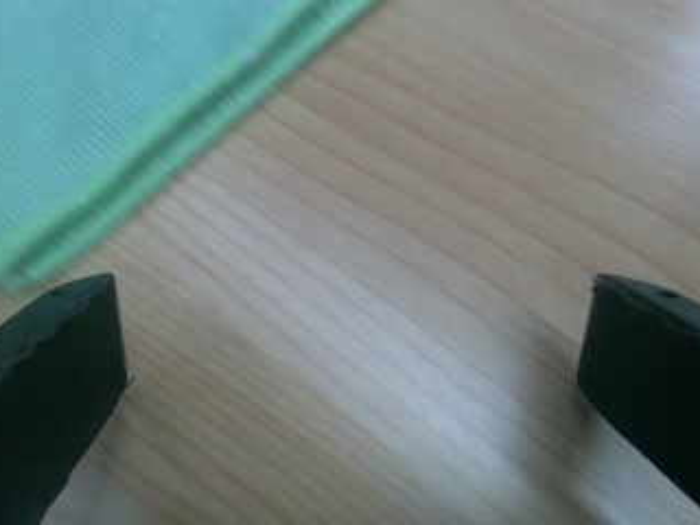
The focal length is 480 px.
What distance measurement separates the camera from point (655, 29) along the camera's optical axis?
15.2cm

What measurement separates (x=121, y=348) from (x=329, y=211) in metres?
0.059

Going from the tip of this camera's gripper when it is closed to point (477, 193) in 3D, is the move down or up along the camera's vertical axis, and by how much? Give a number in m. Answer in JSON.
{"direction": "up", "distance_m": 0.024}

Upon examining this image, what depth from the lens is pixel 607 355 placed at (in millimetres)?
82

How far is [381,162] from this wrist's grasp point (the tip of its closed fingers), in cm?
3.6

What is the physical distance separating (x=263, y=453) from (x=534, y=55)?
133 millimetres

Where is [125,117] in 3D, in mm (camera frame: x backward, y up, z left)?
(-127, 41, 63)

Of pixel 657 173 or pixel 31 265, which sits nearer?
pixel 31 265

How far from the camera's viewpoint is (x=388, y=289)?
0.361 ft

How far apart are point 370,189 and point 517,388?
0.057m

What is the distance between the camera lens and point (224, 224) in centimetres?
11.5

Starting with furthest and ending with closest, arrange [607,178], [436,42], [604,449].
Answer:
1. [436,42]
2. [607,178]
3. [604,449]

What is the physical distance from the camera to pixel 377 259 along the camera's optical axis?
11.3 cm

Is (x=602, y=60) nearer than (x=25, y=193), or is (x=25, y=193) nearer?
(x=25, y=193)

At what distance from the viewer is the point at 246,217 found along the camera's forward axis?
117 millimetres

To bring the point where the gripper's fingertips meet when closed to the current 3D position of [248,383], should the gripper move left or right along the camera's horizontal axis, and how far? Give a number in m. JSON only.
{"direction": "left", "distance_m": 0.020}

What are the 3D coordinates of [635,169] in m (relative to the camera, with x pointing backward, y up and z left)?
(-0.128, 0.024, -0.073)

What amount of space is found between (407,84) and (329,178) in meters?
0.040

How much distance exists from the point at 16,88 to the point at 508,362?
154 millimetres

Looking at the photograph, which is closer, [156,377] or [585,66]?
[156,377]

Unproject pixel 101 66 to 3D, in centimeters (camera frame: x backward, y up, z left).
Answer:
(-13.6, 5.9, 7.5)

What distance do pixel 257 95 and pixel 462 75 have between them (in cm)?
6.0

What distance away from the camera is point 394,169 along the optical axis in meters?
0.125

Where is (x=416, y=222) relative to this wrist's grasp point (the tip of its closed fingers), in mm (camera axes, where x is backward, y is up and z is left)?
(-5, 16, -17)

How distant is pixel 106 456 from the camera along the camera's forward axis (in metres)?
0.091

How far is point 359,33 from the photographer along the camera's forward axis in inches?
5.80

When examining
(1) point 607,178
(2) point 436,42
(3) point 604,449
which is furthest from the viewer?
(2) point 436,42
